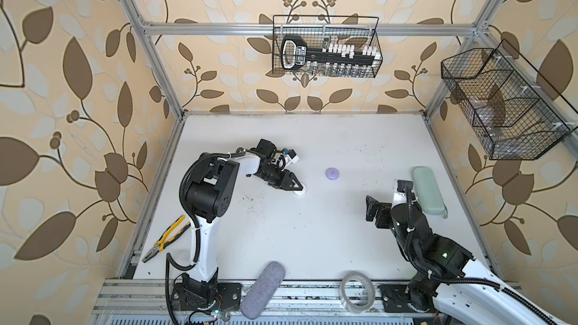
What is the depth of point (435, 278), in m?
0.544
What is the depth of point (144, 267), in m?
0.815
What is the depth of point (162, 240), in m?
0.855
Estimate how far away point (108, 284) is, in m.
0.789
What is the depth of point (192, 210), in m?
0.583
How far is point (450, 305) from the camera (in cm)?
59.9
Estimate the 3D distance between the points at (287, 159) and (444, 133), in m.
0.762
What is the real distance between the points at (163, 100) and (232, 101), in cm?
29.7
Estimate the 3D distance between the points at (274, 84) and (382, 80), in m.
0.464
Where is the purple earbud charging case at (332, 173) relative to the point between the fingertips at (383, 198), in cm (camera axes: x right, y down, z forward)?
-11.8, -4.6, 20.9
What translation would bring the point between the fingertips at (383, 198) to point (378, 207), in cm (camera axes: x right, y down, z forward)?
-4.4, 0.6, -8.4
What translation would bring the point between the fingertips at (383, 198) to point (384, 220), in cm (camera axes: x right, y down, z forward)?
-2.8, 3.9, -9.1
